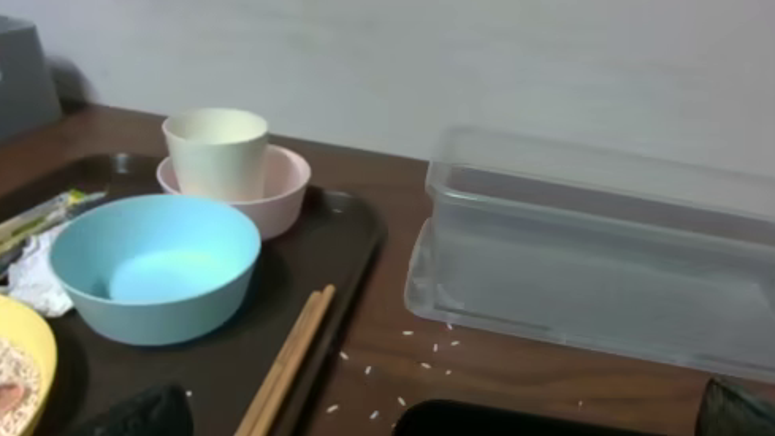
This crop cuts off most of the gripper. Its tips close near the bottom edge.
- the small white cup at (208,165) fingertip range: 333 millimeters
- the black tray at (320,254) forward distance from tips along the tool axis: 302 millimeters
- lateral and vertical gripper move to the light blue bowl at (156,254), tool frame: left by 198 millimeters / down by 90 millimeters
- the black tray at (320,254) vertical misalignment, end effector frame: down by 115 millimeters
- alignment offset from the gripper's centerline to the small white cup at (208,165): left by 166 millimeters / down by 36 millimeters
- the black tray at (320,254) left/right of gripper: left
